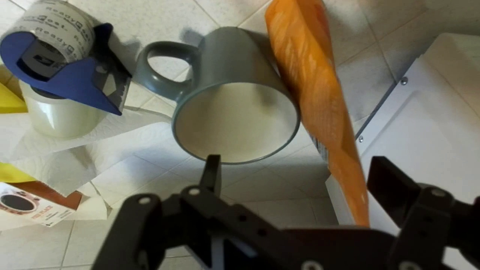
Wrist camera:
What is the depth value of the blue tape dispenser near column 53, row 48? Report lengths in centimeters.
Depth: 21.1 cm.
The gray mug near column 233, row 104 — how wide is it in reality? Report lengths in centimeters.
That'd be about 8.9 cm.
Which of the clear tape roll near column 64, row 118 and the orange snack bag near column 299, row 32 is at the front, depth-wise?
The orange snack bag is in front.
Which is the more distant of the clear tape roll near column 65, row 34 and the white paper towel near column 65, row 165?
The white paper towel, it's more distant.
